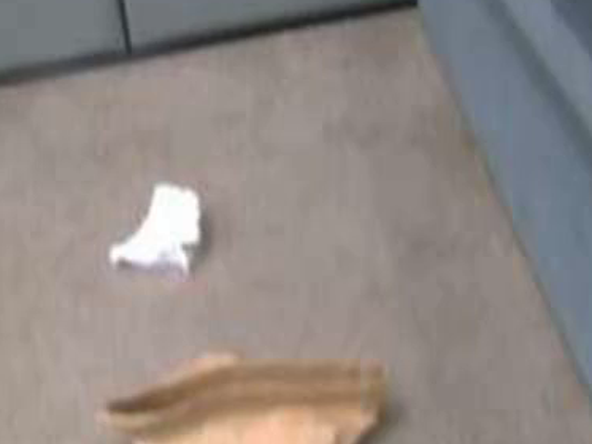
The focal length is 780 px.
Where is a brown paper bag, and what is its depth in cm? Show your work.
Location: (248, 425)
Edges: (110, 427), (378, 427)
Apparent size = 378 - 110 = 268 px
Real size: about 21.6 cm
Depth = focal length * real size / apparent size = 780 * 21.6 / 268 = 62.9 cm
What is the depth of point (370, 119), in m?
0.942
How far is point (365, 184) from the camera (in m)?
0.855
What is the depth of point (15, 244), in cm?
86.3
